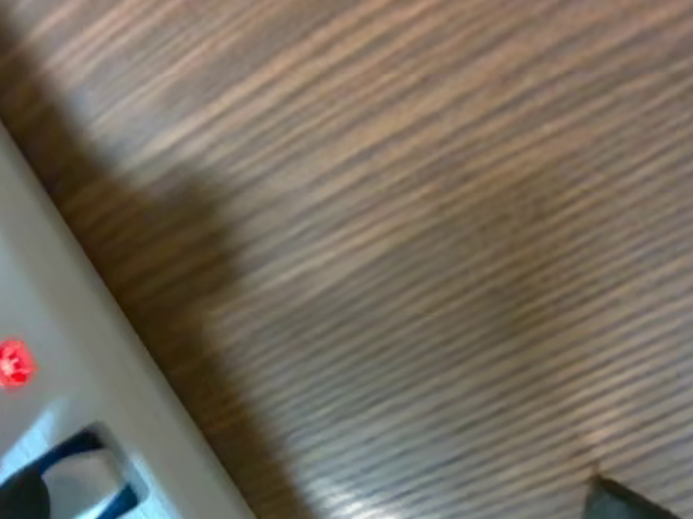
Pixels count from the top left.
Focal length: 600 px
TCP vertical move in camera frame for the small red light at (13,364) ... Up
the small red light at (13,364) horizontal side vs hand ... Left
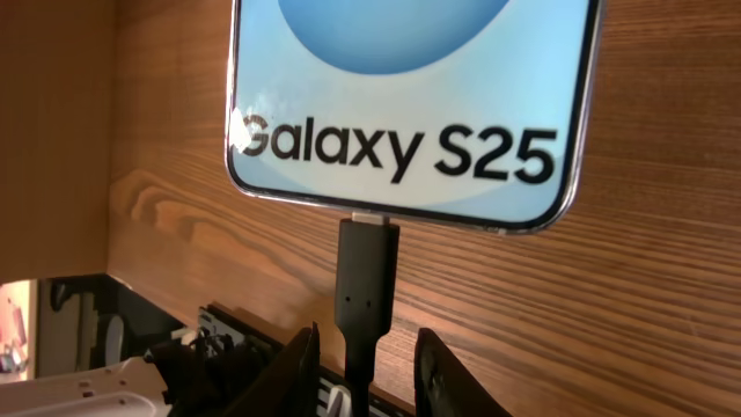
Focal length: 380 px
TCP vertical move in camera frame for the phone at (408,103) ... Up
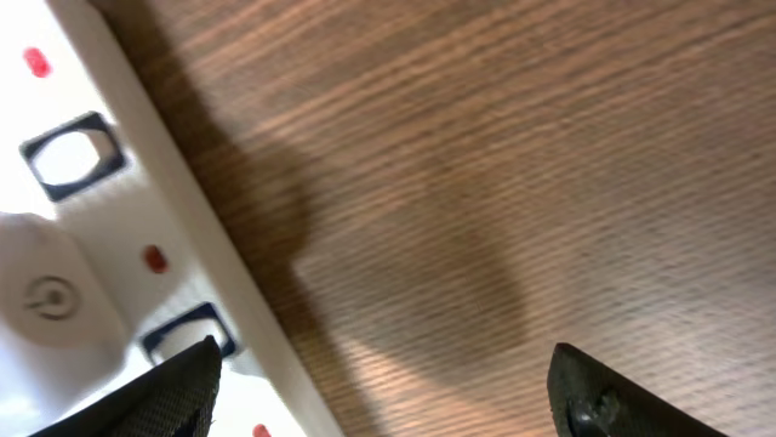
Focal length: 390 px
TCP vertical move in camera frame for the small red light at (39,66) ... Up
